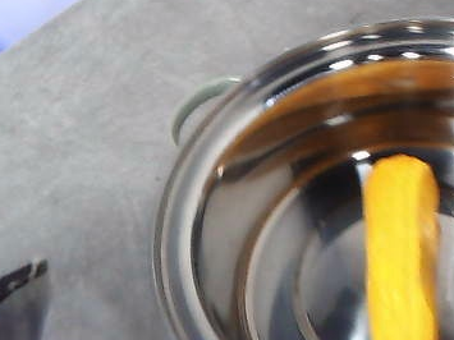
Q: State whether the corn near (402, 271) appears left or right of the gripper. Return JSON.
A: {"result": "right"}
